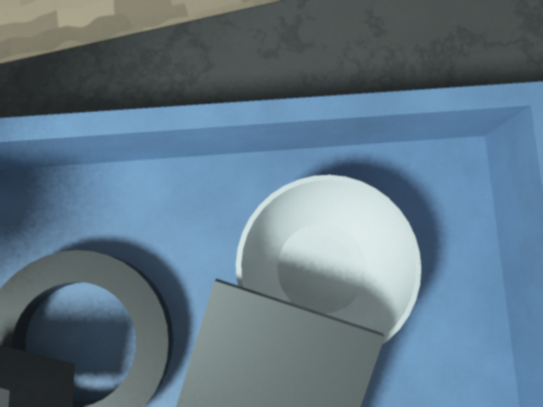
How far is the bowl at pixel x=333, y=252 from me, looking through this camera (centimetres)? Use a full sentence. Answer: The distance from the camera to the bowl at pixel x=333, y=252 is 40.9 centimeters.
How far is the spot at x=161, y=274 from me, looking through this camera (centimetres)? Use a full sentence. Answer: The distance from the camera to the spot at x=161, y=274 is 40.9 centimeters.
How far is the spot at x=369, y=89 from me, looking through this camera (centimetres)? Use a full sentence. Answer: The distance from the camera to the spot at x=369, y=89 is 43.3 centimeters.
How far is the spot at x=144, y=232 from me, looking through this camera (centimetres)? Use a full sentence. Answer: The distance from the camera to the spot at x=144, y=232 is 41.2 centimeters.
How far is the spot at x=94, y=123 from me, looking through this camera (centimetres)? Use a full sentence. Answer: The distance from the camera to the spot at x=94, y=123 is 34.8 centimeters.
How far is the spot at x=489, y=350 from me, looking through this camera (centimetres)? Use a full sentence. Answer: The distance from the camera to the spot at x=489, y=350 is 40.7 centimeters.
Give the depth of the spot at x=538, y=336 relative to the camera. Use centimetres. Use a full sentence. Answer: From the lens, the spot at x=538, y=336 is about 36.8 centimeters away.
Guess how far the spot at x=425, y=320 is from the lens. Use centimetres. Use a full sentence. Answer: Along the camera's viewing axis, the spot at x=425, y=320 is 40.9 centimeters out.
